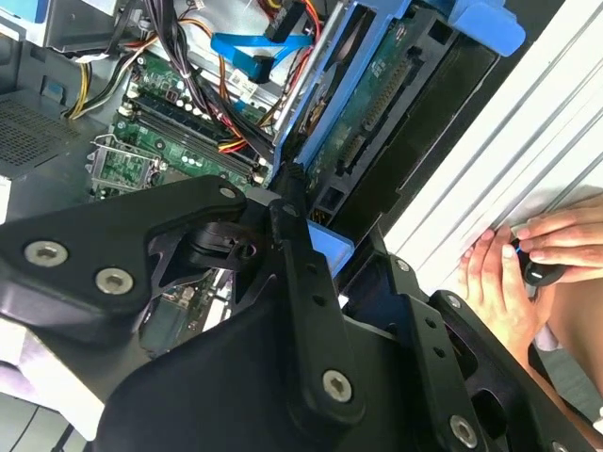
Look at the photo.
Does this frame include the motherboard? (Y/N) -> Y
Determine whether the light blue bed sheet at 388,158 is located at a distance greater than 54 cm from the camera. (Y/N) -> no light blue bed sheet in this image
